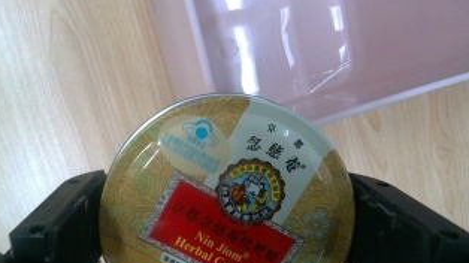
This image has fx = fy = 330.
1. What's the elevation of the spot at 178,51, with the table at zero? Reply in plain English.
It's 0 cm up.
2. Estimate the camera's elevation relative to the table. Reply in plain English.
It's 25 cm up.
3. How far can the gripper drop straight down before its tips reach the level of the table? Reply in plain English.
The drop is 14 cm.
